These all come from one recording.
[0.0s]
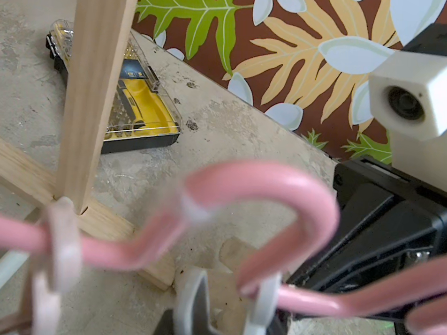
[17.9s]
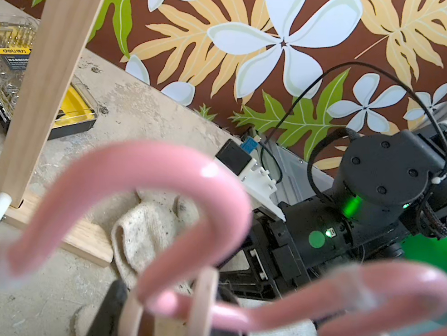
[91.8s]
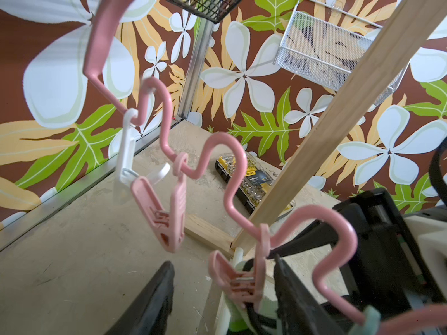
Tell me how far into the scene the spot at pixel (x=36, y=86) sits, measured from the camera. Its depth is about 20.9 cm.
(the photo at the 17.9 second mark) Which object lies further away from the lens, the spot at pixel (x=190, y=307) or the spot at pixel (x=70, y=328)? The spot at pixel (x=70, y=328).
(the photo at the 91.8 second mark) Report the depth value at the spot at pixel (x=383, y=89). About 14.9 cm from the camera.
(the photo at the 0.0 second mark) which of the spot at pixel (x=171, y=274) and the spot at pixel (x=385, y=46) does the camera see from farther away the spot at pixel (x=385, y=46)
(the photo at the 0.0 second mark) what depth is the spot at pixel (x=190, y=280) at Estimated at 8.5 cm.
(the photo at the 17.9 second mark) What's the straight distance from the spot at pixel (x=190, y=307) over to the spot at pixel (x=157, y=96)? Roughly 52.1 cm in a straight line.
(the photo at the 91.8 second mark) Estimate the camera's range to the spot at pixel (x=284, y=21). I'd say 49.8 cm.
